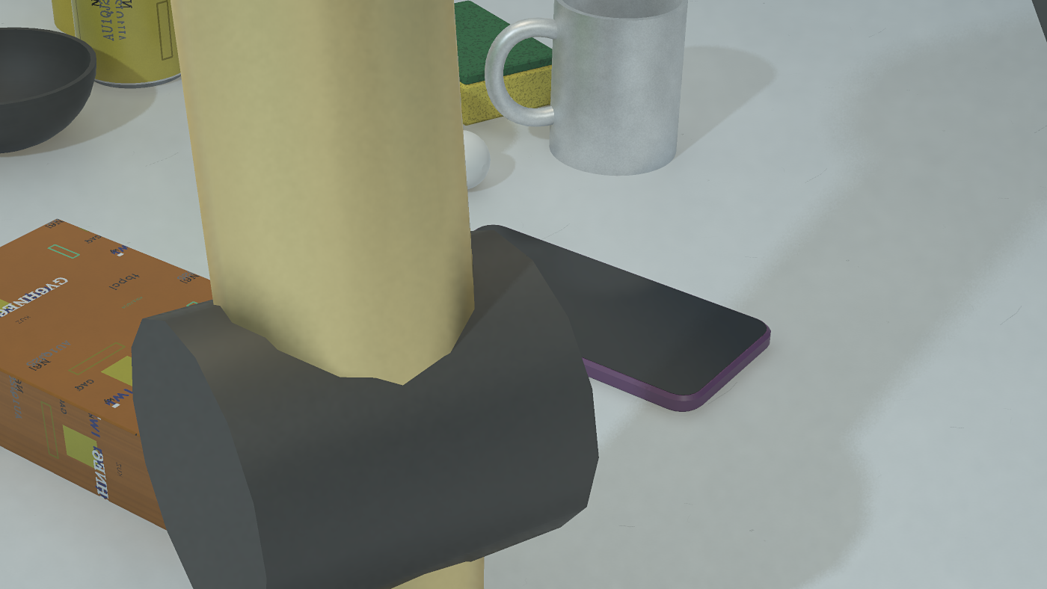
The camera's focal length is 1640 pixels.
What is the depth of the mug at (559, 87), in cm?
85.4
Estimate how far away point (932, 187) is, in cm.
86.2
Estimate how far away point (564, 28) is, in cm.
84.0
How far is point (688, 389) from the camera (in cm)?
67.9
